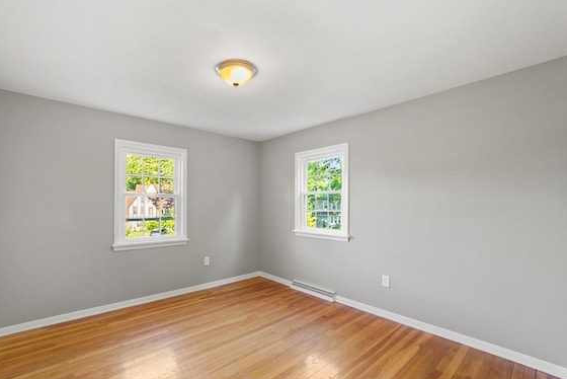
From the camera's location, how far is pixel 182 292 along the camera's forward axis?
3928 millimetres

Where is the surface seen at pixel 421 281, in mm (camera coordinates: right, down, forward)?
(1464, 980, 2990)

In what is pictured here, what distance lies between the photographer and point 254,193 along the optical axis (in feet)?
16.5

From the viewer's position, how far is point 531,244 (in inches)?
93.9

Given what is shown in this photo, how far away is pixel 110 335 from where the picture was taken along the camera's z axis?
266 centimetres

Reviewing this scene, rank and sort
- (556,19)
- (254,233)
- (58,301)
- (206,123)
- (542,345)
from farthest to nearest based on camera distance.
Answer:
(254,233) → (206,123) → (58,301) → (542,345) → (556,19)

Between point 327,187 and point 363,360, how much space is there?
7.45 ft

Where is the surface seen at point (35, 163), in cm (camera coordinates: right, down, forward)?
(-265, -27, 286)

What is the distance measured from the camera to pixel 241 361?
2273 millimetres

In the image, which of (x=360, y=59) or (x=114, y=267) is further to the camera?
(x=114, y=267)

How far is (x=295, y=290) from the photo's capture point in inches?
165

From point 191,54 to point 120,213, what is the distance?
90.3 inches

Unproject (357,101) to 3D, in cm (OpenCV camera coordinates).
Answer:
(83, -98, 320)

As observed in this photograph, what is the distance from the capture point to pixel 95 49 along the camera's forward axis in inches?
80.8

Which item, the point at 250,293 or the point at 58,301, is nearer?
the point at 58,301

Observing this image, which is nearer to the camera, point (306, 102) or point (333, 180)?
point (306, 102)

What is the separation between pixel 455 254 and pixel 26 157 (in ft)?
14.7

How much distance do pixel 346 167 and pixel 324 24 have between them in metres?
2.12

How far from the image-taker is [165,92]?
2.86 m

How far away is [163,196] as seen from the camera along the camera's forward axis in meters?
3.86

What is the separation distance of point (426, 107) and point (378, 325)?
2.40m

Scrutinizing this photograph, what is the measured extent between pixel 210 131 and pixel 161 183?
1121mm

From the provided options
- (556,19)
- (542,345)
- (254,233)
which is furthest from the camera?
(254,233)
